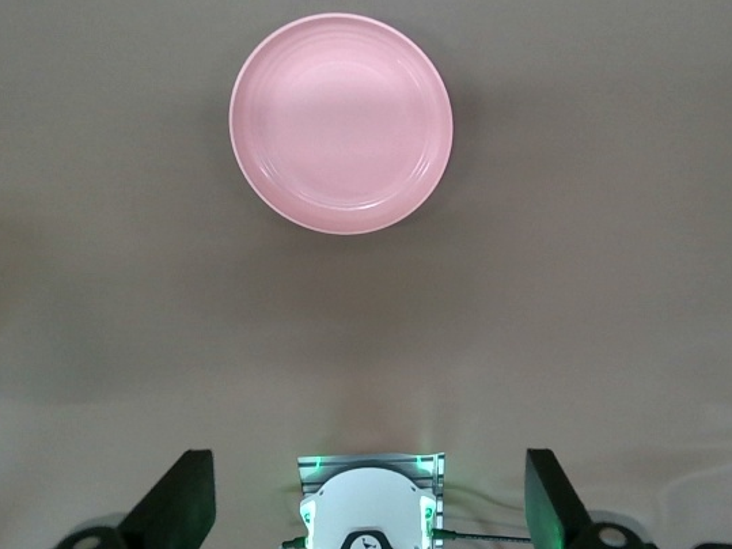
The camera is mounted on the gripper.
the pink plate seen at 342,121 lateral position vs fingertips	1.9 in left
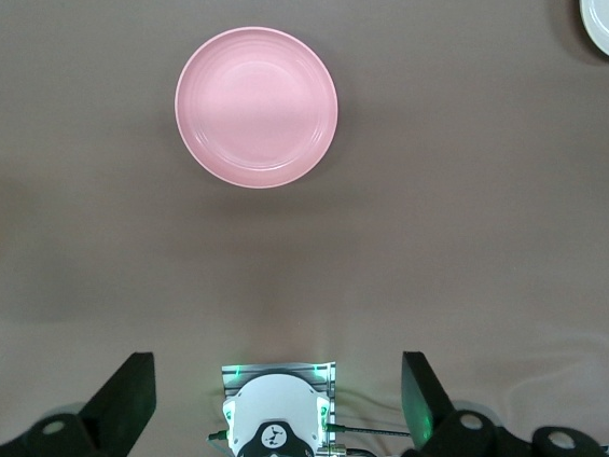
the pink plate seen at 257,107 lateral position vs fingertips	2.1 in left
